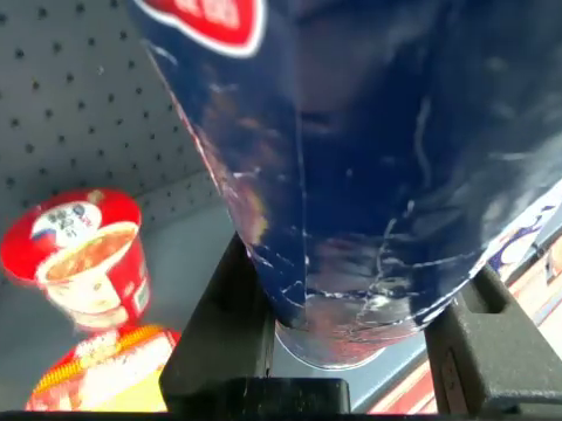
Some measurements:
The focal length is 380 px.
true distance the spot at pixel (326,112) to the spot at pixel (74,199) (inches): 14.0
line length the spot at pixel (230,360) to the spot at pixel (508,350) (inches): 2.0
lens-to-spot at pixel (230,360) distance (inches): 2.8
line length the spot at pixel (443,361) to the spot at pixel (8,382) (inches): 15.0
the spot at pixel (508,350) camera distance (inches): 2.7
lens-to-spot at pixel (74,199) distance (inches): 13.6
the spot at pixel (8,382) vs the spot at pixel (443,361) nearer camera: spot at pixel (443,361)
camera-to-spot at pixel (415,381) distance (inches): 13.2
